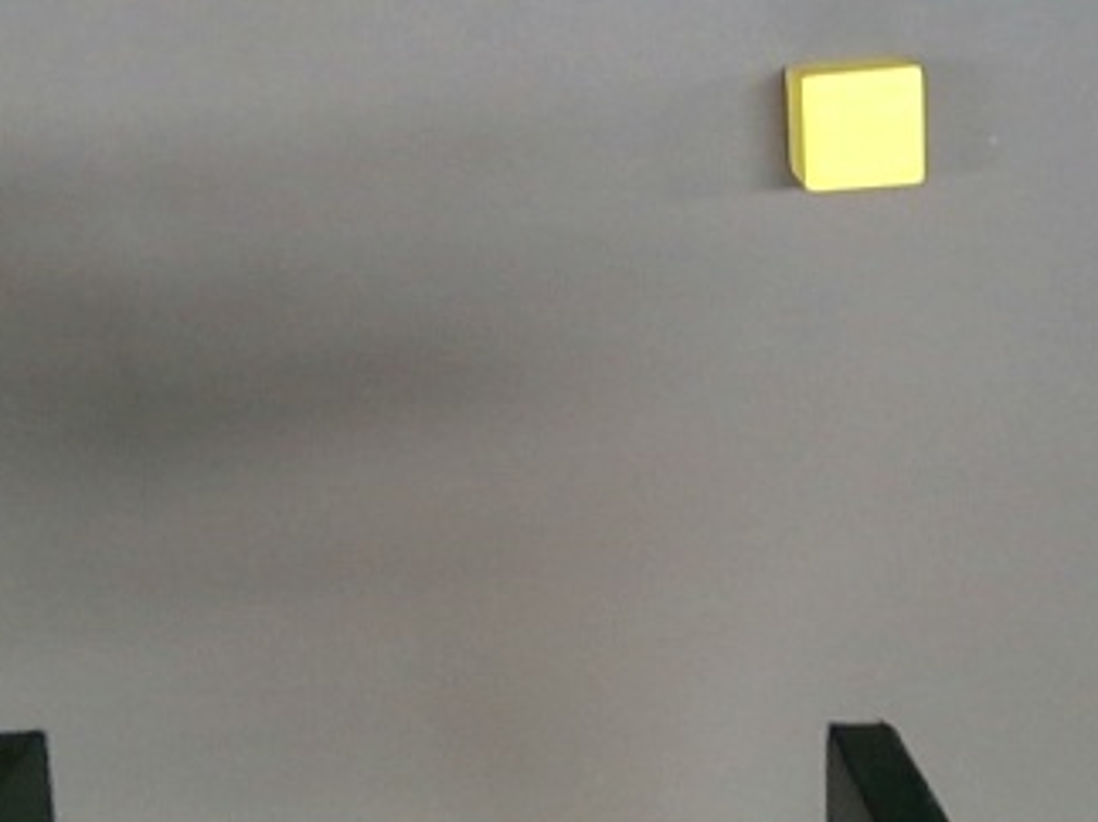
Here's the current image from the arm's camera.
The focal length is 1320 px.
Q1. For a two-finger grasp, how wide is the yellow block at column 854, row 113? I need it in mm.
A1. 55 mm.

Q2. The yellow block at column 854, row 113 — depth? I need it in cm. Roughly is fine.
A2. 55 cm.

